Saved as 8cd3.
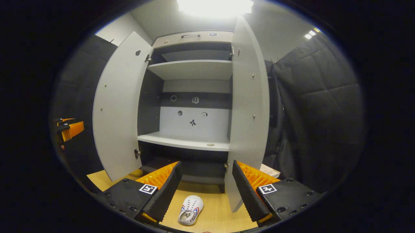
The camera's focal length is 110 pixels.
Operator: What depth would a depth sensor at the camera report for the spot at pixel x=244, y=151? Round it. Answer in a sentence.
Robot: Its depth is about 23 centimeters.
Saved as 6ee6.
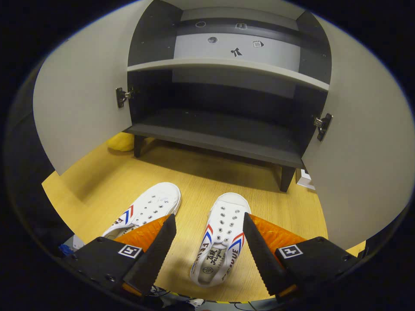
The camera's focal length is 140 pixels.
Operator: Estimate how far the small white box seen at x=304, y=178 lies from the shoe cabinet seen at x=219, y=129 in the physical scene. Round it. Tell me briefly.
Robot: About 31 centimeters apart.
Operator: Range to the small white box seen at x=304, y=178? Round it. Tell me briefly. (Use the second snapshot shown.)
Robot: Close to 34 centimeters.
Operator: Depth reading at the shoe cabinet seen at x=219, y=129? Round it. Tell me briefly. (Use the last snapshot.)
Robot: About 37 centimeters from the camera.
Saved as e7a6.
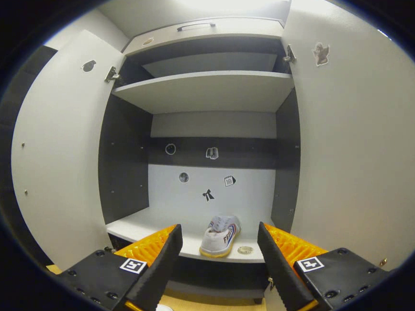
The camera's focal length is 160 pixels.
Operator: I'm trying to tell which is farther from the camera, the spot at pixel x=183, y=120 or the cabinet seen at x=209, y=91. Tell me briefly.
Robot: The spot at pixel x=183, y=120.
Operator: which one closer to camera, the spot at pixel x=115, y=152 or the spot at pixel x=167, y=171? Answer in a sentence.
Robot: The spot at pixel x=115, y=152 is closer.
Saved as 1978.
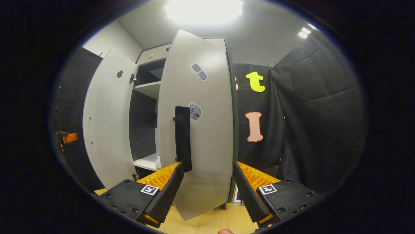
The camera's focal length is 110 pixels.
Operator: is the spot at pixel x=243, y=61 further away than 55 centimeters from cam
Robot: yes
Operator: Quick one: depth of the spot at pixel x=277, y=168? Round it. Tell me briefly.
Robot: 77 centimeters.
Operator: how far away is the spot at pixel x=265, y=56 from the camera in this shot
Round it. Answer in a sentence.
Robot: The camera is 98 centimeters from the spot at pixel x=265, y=56.
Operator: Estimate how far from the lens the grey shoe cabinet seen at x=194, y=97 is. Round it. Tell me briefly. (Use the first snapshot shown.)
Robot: 71 centimeters.
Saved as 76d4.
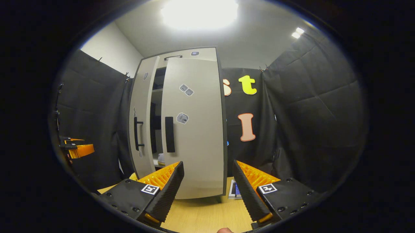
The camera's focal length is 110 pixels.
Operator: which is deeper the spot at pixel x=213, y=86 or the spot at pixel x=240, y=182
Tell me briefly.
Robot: Farther: the spot at pixel x=213, y=86
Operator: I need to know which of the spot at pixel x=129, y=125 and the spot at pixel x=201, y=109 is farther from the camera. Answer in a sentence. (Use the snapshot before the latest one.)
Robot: The more distant is the spot at pixel x=129, y=125.
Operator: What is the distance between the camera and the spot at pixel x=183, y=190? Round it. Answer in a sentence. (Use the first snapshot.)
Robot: I'd estimate 43 centimeters.
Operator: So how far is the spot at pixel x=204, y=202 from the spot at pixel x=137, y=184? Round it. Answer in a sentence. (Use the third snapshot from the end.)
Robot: I'd say 26 centimeters.
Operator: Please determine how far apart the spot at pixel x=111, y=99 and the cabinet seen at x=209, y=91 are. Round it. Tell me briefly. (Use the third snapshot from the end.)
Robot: 29 centimeters or so.
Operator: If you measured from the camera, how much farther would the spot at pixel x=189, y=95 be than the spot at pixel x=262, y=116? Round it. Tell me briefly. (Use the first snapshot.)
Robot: Approximately 56 centimeters.
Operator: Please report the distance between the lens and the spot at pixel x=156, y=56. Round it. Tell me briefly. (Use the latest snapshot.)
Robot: 52 centimeters or so.
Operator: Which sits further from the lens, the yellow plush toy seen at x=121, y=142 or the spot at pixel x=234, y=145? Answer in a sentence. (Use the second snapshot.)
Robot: My answer is the yellow plush toy seen at x=121, y=142.
